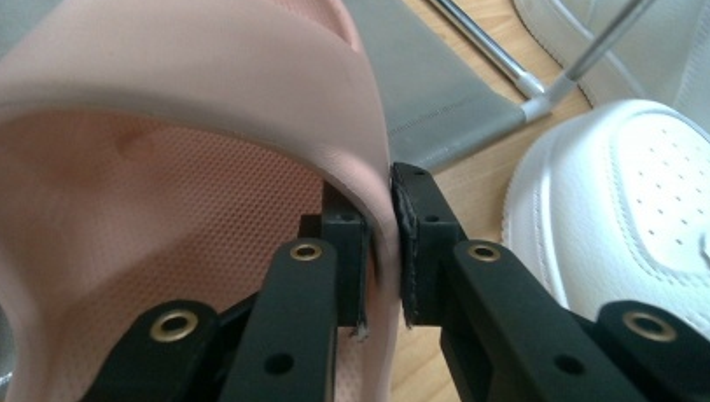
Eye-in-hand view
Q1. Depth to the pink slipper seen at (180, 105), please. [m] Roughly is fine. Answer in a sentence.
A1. The distance between the lens and the pink slipper seen at (180, 105) is 0.07m.

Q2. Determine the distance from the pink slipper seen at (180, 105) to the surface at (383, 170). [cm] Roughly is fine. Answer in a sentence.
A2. A string stretched from the pink slipper seen at (180, 105) to the surface at (383, 170) would measure 5cm.

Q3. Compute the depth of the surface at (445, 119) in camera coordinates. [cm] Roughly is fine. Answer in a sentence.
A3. Measured from the camera, the surface at (445, 119) is 21cm away.

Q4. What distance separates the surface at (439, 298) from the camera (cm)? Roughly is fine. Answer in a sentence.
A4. The surface at (439, 298) sits 8cm from the camera.

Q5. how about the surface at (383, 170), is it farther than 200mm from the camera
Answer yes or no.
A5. no

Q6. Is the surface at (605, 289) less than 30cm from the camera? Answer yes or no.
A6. yes

